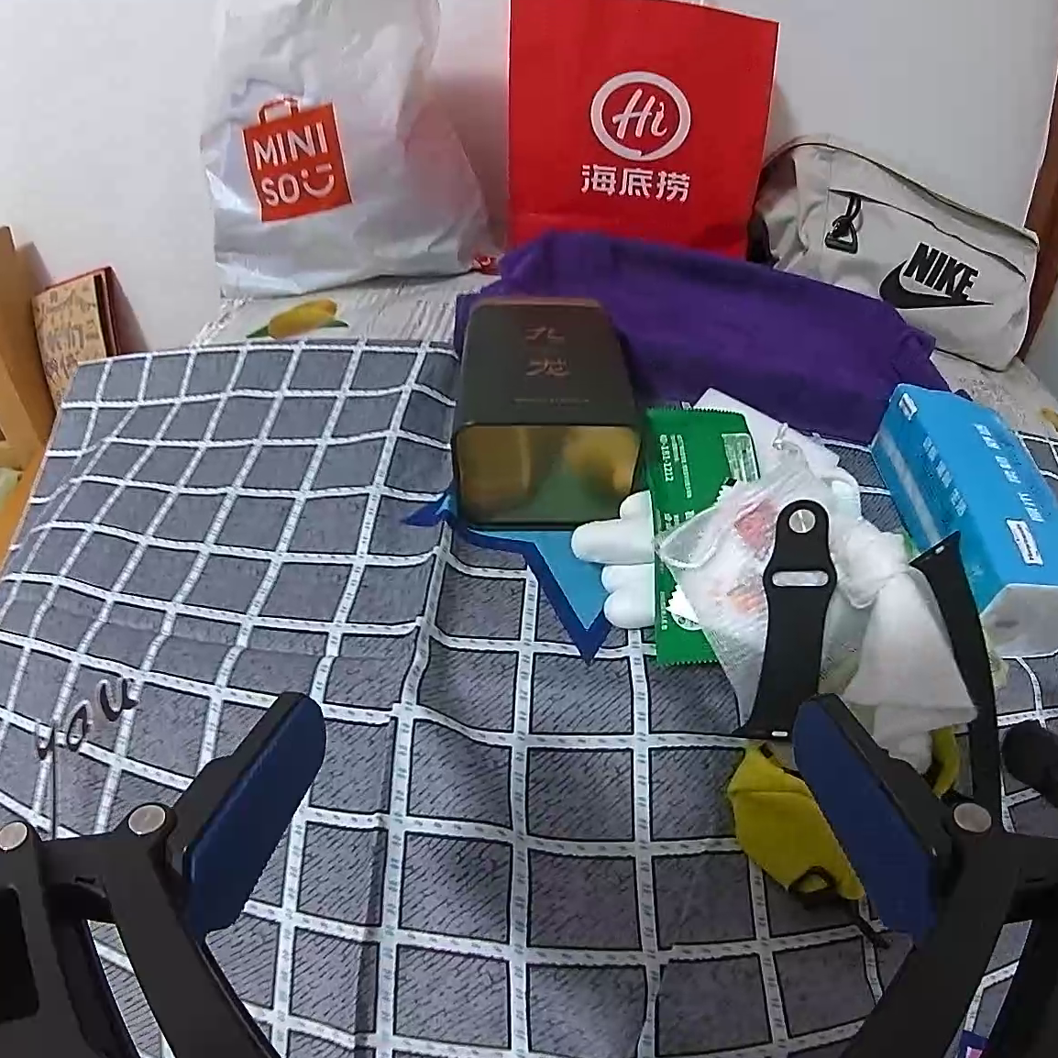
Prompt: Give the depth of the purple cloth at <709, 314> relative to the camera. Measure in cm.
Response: 43.1 centimetres

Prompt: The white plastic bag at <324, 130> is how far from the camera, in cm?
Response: 30.9 centimetres

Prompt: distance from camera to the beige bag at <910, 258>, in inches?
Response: 16.4 inches

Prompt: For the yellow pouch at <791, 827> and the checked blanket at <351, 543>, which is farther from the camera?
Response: the checked blanket

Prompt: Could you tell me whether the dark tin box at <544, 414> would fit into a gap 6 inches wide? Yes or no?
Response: yes

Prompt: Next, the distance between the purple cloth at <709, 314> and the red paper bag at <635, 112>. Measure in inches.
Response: 7.6 inches

